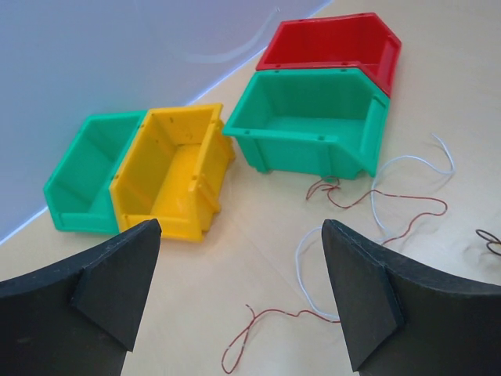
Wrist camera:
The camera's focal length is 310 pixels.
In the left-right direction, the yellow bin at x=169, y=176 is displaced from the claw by 4.7 inches left.
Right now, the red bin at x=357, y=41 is 16.5 inches from the gripper tips.
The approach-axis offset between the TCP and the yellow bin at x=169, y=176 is 9.1 inches.
